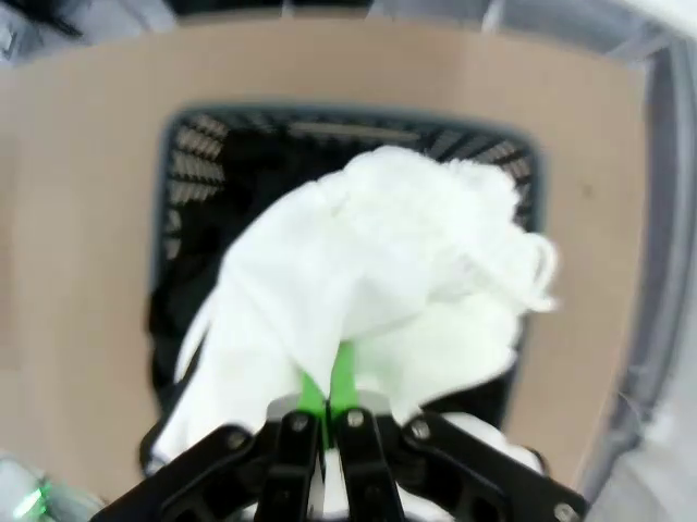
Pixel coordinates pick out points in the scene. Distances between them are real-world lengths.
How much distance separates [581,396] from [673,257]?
129.8cm

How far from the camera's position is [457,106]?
1.012ft

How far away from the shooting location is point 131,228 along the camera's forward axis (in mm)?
343

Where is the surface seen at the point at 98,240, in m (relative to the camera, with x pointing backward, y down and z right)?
(-0.347, -0.030, -0.254)

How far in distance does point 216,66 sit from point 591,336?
1.434 feet

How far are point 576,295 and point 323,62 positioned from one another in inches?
12.20

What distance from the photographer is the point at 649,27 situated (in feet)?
3.082

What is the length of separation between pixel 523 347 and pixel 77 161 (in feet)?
1.581

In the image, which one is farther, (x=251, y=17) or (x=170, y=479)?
(x=251, y=17)

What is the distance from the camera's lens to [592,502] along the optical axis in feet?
4.253

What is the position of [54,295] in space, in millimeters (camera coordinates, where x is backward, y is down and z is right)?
(-362, 28, -333)

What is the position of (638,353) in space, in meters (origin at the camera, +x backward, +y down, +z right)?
(-1.229, 0.326, 1.131)

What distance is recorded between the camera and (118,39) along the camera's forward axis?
1.024ft

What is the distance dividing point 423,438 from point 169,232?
192mm

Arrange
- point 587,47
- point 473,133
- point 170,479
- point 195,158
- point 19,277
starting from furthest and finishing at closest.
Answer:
point 587,47 > point 19,277 > point 195,158 > point 473,133 > point 170,479

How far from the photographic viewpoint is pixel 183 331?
0.217 metres

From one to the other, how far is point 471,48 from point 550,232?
0.584 ft

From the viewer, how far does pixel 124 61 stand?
12.44 inches

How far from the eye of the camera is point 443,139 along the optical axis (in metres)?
0.224

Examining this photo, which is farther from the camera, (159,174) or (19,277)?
(19,277)

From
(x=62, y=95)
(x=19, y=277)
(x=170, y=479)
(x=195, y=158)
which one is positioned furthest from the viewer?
(x=19, y=277)

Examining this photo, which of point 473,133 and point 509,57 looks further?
point 509,57

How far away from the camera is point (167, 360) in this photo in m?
0.218
